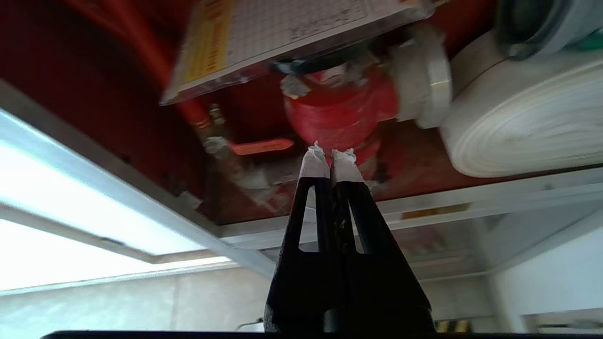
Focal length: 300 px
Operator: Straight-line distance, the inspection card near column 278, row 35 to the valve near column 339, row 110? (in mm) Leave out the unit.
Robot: 91
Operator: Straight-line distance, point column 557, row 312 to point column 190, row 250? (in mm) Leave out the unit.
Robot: 1251
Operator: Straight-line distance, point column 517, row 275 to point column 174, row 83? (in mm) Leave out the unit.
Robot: 1136
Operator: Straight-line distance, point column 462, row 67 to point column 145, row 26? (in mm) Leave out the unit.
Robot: 333
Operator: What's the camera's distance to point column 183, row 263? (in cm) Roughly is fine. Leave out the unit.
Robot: 135
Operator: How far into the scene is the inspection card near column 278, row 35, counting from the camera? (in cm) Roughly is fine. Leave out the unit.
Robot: 23
